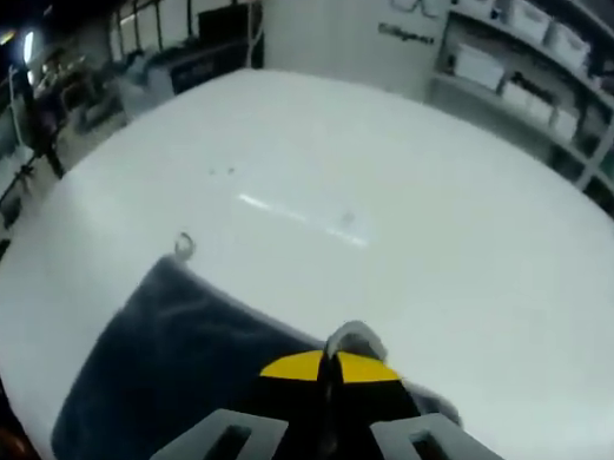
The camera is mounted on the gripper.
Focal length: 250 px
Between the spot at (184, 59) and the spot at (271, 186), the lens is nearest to the spot at (271, 186).
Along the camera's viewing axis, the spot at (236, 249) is 283 mm out.
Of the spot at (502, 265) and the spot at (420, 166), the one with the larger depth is the spot at (420, 166).
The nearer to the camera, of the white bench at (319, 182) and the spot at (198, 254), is the spot at (198, 254).
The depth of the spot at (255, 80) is 719 mm.
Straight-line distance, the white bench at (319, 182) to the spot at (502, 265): 297 mm.
